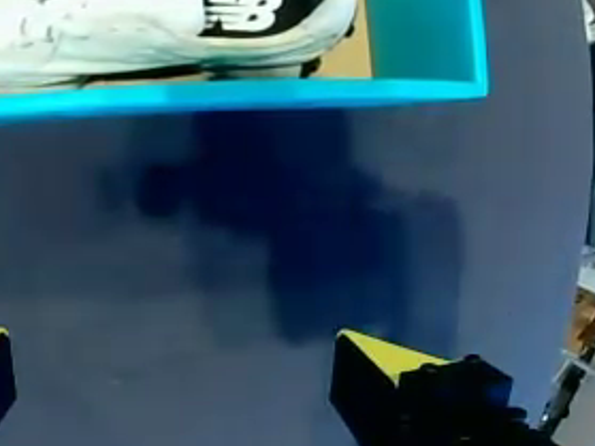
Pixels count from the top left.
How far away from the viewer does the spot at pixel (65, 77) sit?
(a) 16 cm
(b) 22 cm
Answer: b
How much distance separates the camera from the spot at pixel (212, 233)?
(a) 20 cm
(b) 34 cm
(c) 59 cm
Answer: b
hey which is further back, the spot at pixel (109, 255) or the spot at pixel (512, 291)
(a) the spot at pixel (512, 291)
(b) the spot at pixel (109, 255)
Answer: a
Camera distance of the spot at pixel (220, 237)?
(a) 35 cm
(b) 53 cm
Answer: a
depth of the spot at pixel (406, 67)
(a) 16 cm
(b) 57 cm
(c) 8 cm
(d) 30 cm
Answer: d
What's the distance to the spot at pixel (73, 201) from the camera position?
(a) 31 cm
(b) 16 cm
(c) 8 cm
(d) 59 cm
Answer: a
